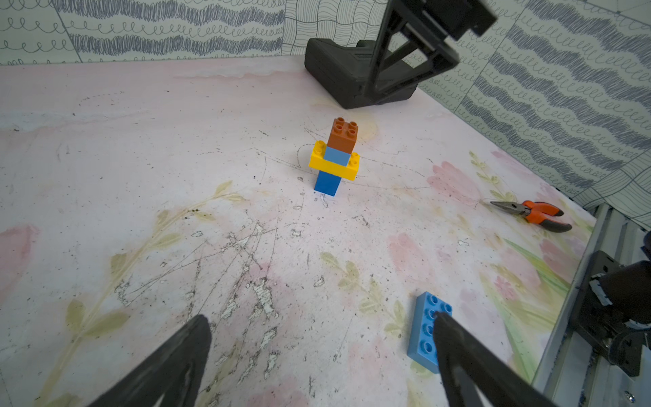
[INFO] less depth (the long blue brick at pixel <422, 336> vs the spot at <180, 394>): the spot at <180, 394>
